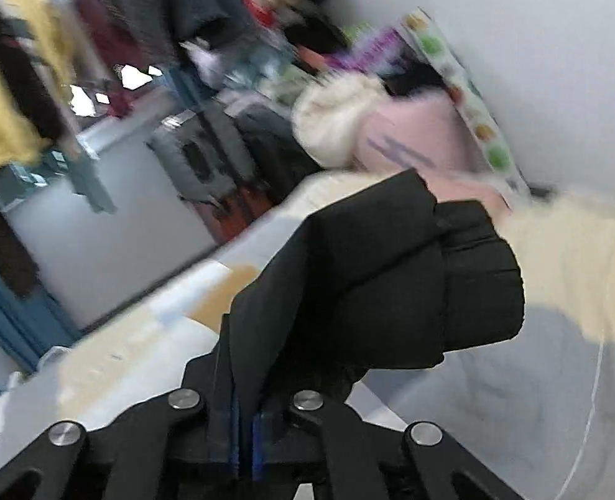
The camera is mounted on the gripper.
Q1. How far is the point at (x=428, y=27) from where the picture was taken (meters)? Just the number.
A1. 1.26

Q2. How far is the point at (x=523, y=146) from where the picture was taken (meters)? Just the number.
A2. 1.28

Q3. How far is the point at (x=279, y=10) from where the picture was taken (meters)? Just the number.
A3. 1.38

